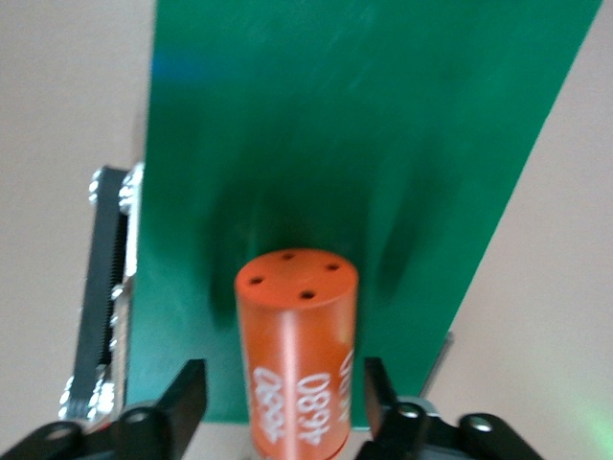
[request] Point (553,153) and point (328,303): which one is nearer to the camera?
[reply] point (328,303)
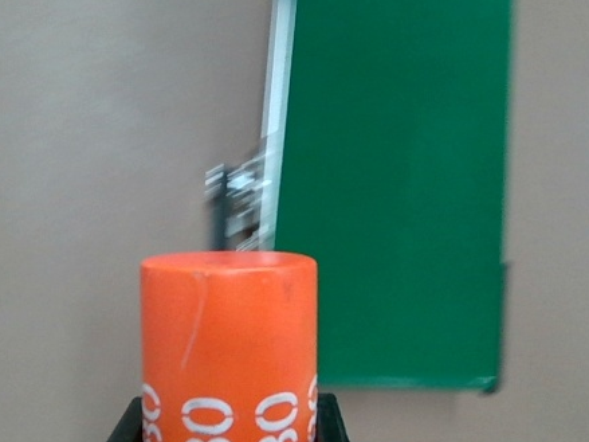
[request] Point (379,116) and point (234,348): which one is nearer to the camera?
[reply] point (234,348)
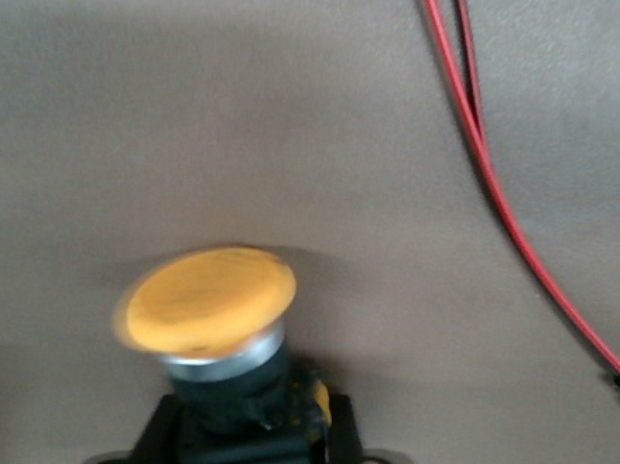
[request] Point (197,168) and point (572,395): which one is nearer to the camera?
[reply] point (197,168)
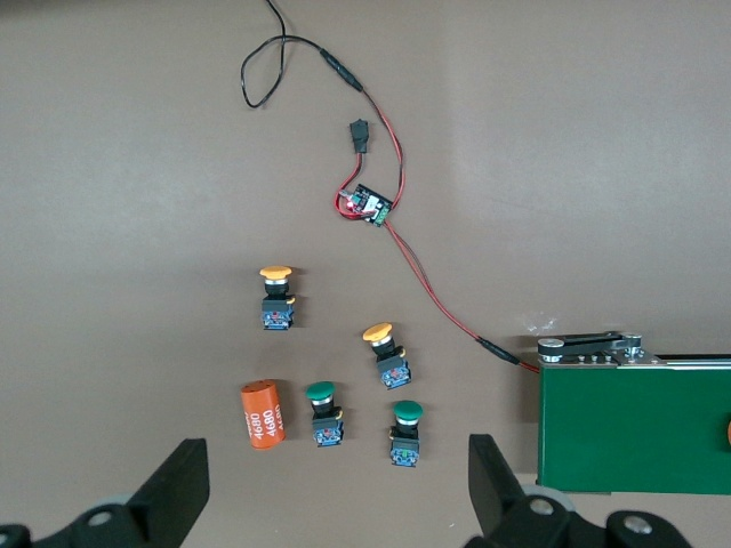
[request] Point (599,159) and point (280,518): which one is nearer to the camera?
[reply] point (599,159)
